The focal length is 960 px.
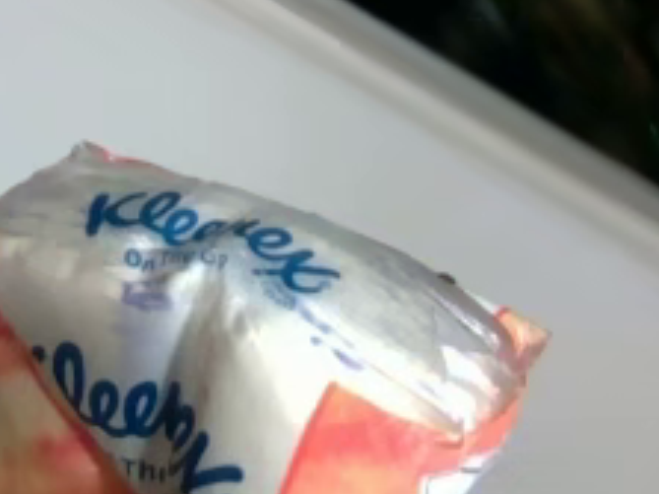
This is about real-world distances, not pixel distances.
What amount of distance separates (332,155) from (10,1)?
0.695 feet

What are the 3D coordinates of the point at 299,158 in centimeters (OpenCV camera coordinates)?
(-2.0, -5.5, 59.8)

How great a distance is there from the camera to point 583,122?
663 mm

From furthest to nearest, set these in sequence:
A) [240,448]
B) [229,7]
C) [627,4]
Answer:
[627,4]
[229,7]
[240,448]

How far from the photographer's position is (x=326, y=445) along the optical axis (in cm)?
7.8

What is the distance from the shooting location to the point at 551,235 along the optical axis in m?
0.638

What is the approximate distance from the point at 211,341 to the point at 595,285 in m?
0.611

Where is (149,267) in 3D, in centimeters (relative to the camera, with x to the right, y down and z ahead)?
(-1.6, 0.2, 8.5)

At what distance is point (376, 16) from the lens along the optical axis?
1.996ft

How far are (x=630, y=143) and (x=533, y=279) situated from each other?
4.62 inches

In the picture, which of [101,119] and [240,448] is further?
[101,119]

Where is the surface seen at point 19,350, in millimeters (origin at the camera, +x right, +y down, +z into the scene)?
(-30, 10, 90)

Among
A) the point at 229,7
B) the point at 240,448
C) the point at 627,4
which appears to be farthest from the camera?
the point at 627,4

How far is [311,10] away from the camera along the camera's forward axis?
55.7 centimetres

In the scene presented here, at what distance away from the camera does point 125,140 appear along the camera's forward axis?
585 millimetres

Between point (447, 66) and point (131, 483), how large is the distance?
52.9 centimetres

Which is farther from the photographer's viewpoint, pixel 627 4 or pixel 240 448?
pixel 627 4

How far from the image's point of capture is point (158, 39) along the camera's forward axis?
1.802 ft

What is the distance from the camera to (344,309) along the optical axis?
3.36 inches

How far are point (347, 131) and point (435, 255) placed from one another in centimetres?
11.1

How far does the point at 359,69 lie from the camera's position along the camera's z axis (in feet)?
1.867

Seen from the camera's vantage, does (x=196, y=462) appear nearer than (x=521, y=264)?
Yes
